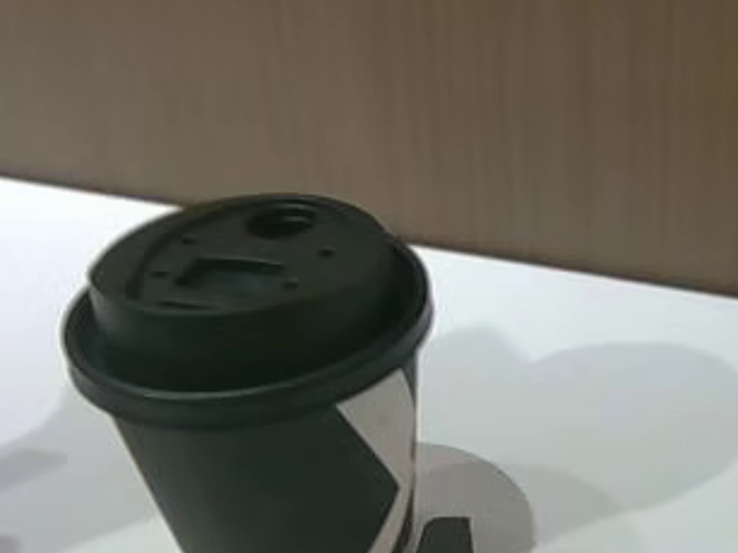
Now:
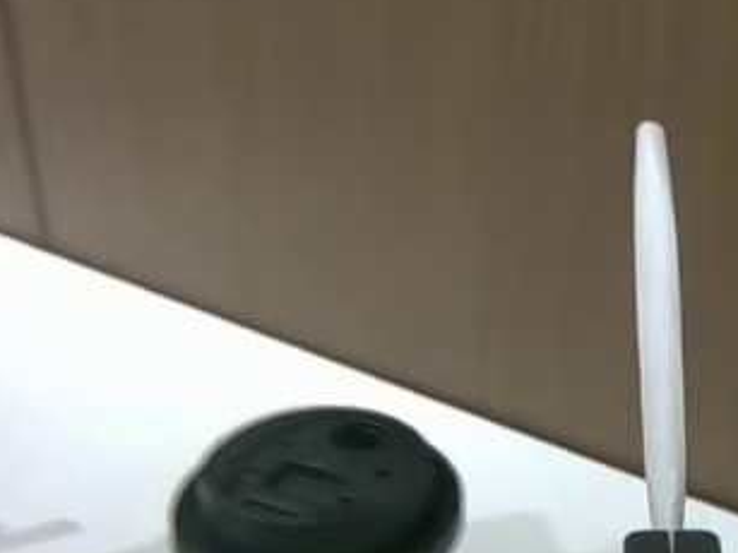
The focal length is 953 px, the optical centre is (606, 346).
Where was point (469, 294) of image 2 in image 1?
[360, 99]
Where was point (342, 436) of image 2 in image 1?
[261, 226]
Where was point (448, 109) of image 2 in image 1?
out of view
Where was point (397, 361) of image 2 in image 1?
hidden
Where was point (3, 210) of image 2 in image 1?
out of view
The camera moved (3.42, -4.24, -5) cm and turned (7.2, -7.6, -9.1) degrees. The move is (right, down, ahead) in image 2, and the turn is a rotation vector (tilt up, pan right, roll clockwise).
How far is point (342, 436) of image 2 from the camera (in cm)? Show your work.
Match in image 1: (261, 226)
Lens distortion: small
With the camera's turn undone = (261, 226) rotated by (-7.2, 7.6, 9.1) degrees = (413, 308)
Shift in y = 308 - 436 = -128 px
Pixels from centre = 308 - 346 = -38 px
Depth = (focal length · move down - pixels from centre · move ahead) / shift = (953 · (-4.24) - (-38) · (-5)) / (-128) = (-4040.72 - 190) / (-128) = -4230.72 / (-128) = 33.1 cm
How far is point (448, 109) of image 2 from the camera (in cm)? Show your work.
Match in image 1: out of view, so can't triangulate
Depth ≈ 47.1 cm
